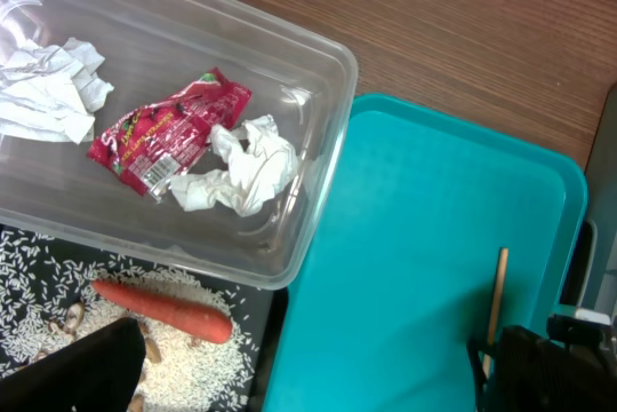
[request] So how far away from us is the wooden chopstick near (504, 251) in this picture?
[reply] 41.3 centimeters
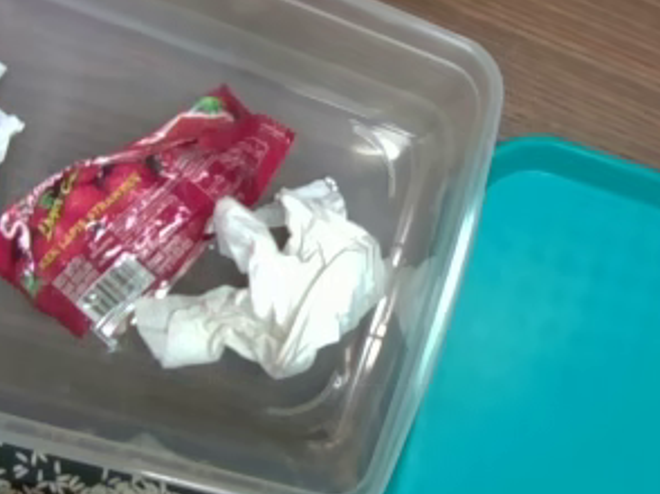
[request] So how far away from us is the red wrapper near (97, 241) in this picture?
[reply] 32.2 centimeters
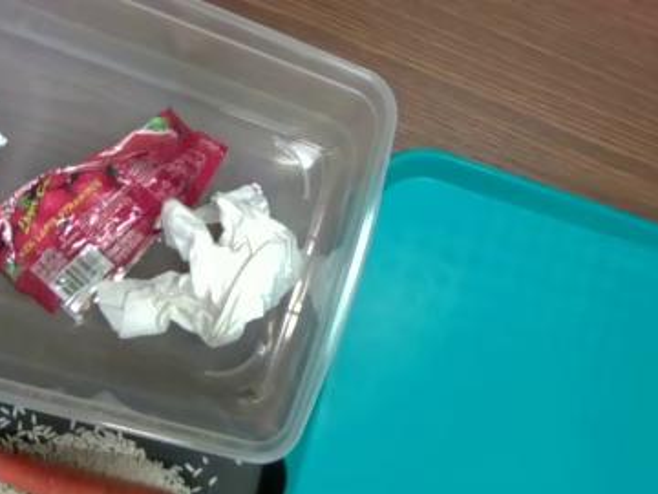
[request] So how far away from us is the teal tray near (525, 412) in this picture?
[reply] 40.1 centimeters
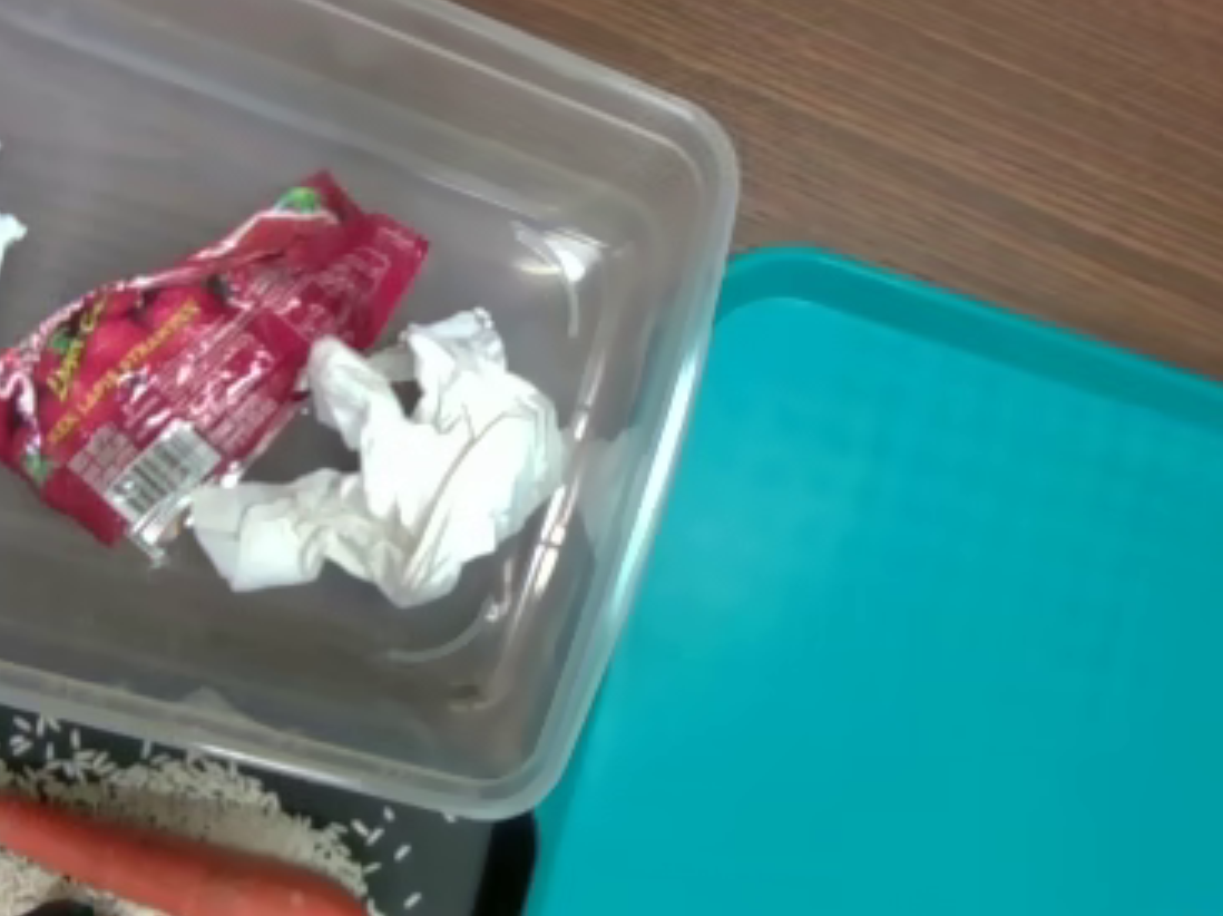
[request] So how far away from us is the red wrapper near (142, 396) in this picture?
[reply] 32.3 centimeters
